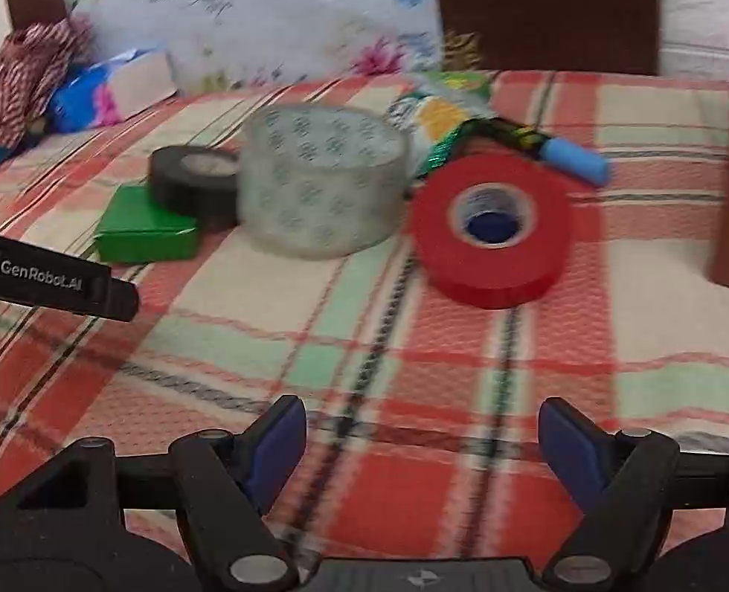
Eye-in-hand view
1. Please tell me the depth of the blue package at 97,96 as seen from the camera.
20.8 in or so.
2. Distance between the black tape roll at 194,181 and the red tape roll at 495,230 please
Somewhere around 6.7 in.
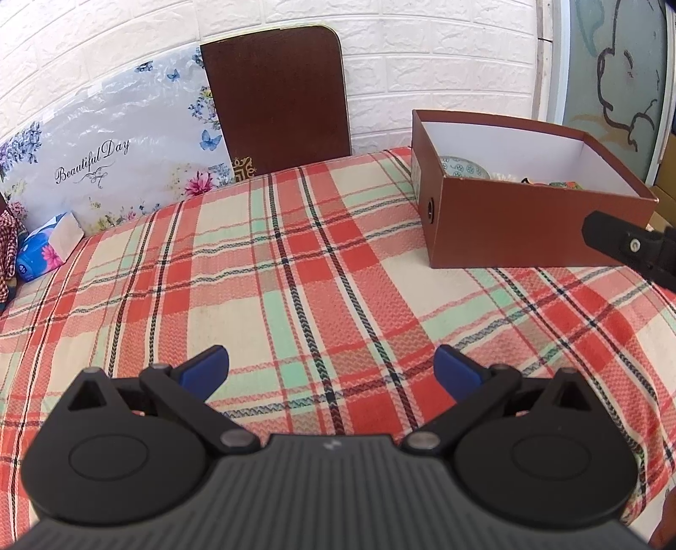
3. Please tell me the depth of the plaid tablecloth at 295,275 as seen from the camera.
12.6 in or so.
4. Distance between the plaid tablecloth at 295,275 and the patterned green-and-white dish at 462,168 please
Somewhere around 10.3 in.
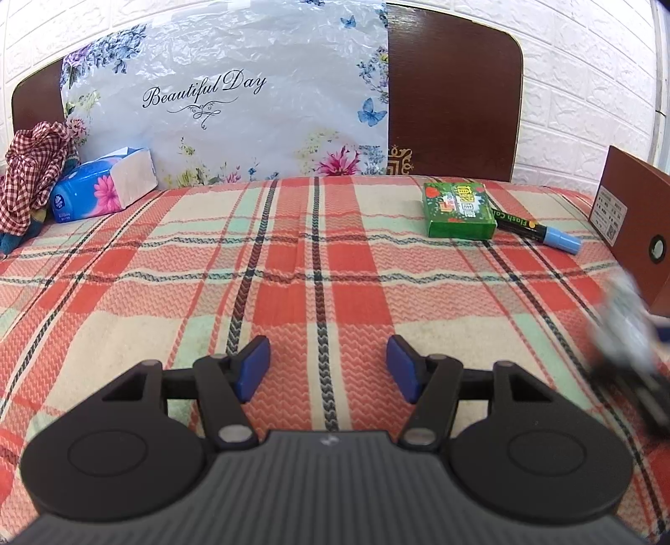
5. Please tell me the depth of the spot at pixel 511,413 as seen from the camera.
2.4 in or so.
6. Distance between the white plastic sheet at 226,97 and the green box at 459,210 please
Somewhere around 11.9 in.
